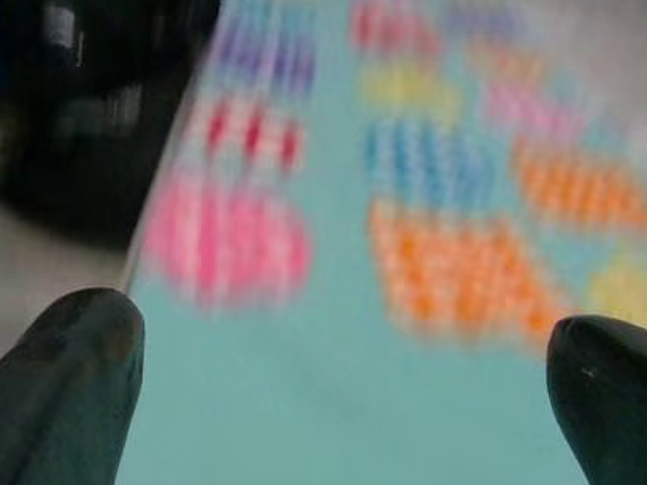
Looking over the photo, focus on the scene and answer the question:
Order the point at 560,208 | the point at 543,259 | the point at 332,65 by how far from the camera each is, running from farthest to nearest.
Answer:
the point at 332,65 > the point at 560,208 > the point at 543,259

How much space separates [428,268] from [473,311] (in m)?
0.048

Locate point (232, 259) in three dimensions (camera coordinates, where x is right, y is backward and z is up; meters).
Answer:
(-0.059, -0.424, -0.012)

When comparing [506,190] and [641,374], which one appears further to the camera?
[506,190]

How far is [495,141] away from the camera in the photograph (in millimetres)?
691

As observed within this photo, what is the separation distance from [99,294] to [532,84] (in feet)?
2.810

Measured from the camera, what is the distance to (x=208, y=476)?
288 millimetres

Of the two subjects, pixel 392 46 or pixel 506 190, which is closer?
pixel 506 190

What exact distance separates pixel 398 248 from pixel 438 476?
7.83 inches

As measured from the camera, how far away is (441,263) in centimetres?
47.7

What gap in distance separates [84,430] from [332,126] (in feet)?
1.880

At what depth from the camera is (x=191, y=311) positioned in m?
0.374

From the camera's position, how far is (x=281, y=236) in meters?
0.459

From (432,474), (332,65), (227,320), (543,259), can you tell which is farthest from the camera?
(332,65)

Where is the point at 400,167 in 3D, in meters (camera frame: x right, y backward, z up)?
(0.069, -0.594, 0.066)

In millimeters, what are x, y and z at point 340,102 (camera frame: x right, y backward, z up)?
(17, -681, 142)

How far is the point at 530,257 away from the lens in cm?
51.3

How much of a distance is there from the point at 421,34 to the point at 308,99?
0.326 m

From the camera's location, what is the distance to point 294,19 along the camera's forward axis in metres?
0.853

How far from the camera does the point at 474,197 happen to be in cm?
57.9

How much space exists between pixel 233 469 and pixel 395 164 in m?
0.367

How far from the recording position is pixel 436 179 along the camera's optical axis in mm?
589

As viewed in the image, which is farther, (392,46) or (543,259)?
(392,46)
